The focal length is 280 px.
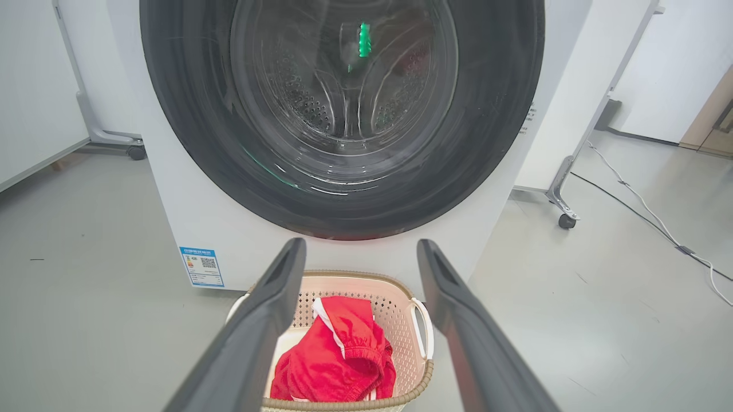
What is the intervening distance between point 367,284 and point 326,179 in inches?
7.43

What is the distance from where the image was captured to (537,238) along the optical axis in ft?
3.25

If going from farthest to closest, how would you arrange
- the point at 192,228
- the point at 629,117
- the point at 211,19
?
the point at 629,117
the point at 192,228
the point at 211,19

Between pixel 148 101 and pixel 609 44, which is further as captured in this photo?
pixel 609 44

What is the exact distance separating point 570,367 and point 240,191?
0.74 metres

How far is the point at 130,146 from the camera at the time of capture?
3.039 feet

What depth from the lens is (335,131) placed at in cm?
39.8

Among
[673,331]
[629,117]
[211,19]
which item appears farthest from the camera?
[629,117]

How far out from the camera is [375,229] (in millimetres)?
414

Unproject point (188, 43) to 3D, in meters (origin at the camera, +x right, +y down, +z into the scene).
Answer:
(-0.204, -0.200, 0.304)

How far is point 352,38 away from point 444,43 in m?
0.11

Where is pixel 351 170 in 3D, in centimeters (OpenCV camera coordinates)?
(-2.3, -7.0, 40.2)

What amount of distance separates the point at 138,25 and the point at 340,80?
0.24m

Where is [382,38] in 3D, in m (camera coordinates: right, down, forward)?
(0.017, -0.223, 0.339)

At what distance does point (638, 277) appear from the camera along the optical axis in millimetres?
907

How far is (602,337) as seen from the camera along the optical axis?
686mm

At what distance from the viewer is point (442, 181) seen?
1.240 ft

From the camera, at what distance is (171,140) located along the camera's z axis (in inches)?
15.10

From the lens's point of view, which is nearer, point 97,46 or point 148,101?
point 148,101

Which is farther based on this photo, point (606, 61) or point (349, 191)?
point (606, 61)

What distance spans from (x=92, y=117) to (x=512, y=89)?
4.079 feet

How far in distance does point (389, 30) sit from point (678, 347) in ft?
3.49

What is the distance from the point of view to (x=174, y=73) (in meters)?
0.32
